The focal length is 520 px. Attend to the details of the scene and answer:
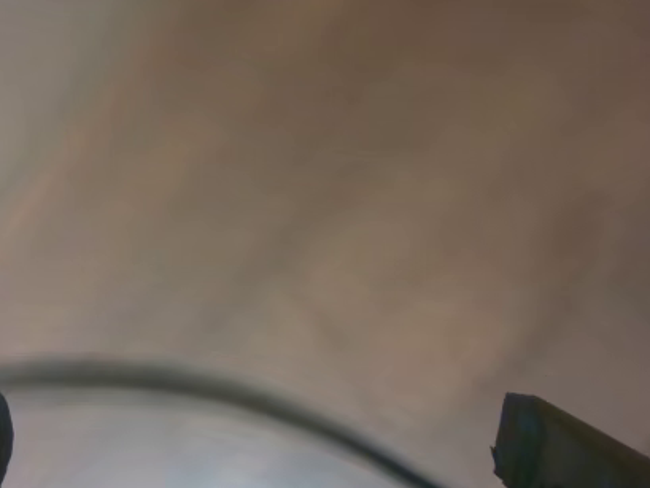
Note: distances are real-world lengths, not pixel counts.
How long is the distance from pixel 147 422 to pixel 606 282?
0.755ft

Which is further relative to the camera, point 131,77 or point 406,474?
point 131,77

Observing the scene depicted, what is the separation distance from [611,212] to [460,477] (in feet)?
0.359

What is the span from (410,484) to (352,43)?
0.215 meters

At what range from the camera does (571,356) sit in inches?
7.45

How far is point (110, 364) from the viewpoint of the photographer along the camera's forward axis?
30.6 centimetres

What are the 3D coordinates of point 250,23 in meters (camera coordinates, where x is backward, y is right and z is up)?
(-0.329, -0.049, 0.144)

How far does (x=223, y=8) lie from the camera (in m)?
0.349

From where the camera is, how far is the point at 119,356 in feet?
0.997

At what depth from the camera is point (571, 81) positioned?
216mm

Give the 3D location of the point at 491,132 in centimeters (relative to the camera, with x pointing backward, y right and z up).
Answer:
(-22.6, 6.9, 4.7)

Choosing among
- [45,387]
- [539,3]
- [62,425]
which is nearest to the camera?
[539,3]

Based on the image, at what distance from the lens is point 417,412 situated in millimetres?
209

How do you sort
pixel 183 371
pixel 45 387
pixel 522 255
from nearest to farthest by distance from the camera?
pixel 522 255 → pixel 183 371 → pixel 45 387

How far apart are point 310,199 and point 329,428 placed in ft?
0.359

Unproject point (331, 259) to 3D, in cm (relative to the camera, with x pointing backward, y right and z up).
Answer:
(-24.8, 0.2, -0.7)

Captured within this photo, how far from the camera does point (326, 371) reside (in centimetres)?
23.3

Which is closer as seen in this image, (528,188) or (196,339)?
(528,188)

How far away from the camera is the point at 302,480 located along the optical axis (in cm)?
22.4

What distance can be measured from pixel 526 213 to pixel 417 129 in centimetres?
6.4

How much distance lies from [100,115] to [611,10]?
34.2cm

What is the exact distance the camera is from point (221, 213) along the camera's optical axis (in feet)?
0.962

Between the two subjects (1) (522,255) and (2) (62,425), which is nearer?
(1) (522,255)
